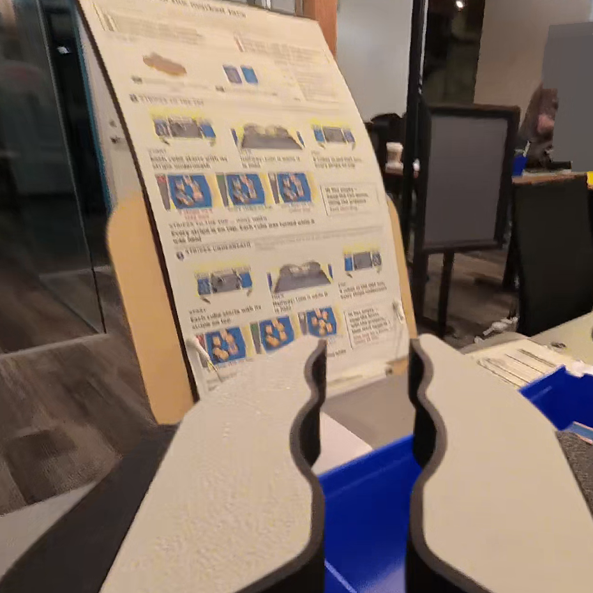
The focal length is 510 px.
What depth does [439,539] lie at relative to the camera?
67 mm

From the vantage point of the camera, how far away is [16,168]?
16.756 feet

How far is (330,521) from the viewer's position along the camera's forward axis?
1.591 ft

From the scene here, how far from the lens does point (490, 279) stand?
3962 millimetres

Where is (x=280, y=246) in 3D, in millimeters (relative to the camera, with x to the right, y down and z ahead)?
(-9, -44, 557)

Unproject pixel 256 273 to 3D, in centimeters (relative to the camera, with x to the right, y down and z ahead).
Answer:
(-3.2, -1.6, 53.9)

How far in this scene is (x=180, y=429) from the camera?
95 millimetres

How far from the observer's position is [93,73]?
3835 mm

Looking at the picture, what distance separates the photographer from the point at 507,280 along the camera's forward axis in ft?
11.802

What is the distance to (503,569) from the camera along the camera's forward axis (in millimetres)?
61

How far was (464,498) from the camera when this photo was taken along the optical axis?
7.3 cm

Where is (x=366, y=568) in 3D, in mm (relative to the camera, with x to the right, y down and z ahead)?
(73, 278, 477)
